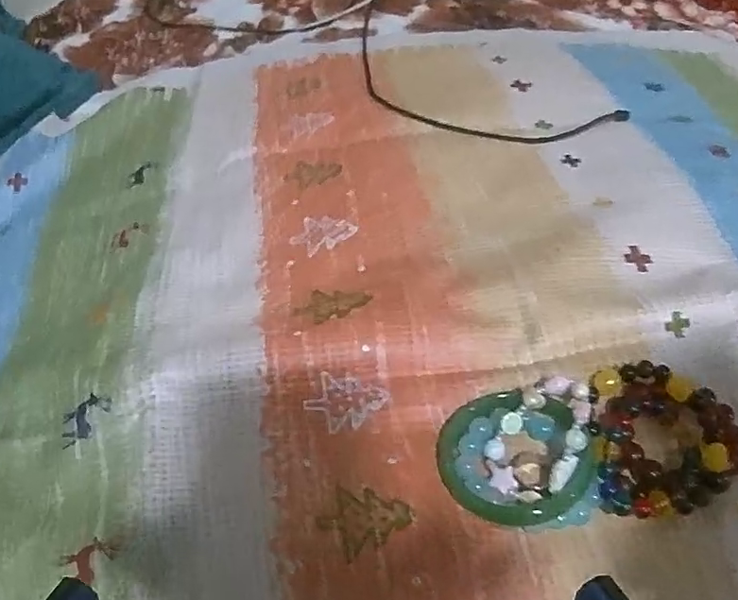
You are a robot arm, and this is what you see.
camera distance the spot at pixel column 262, row 39 minus the spot at pixel column 466, row 304	288 millimeters
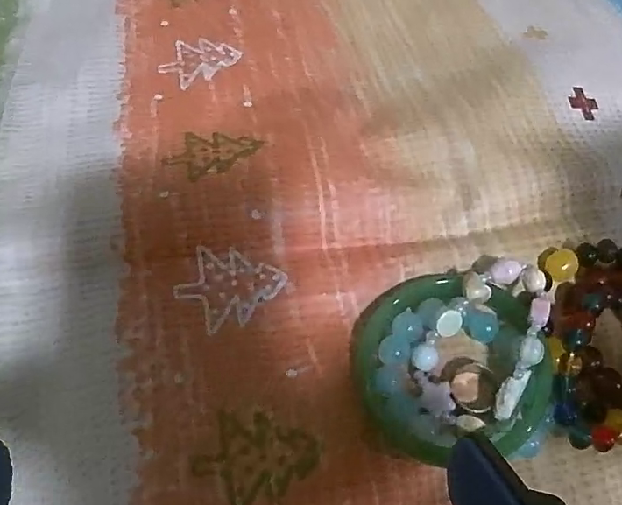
camera distance the spot at pixel column 491, row 173 minus the spot at pixel column 596, row 364	38 millimeters
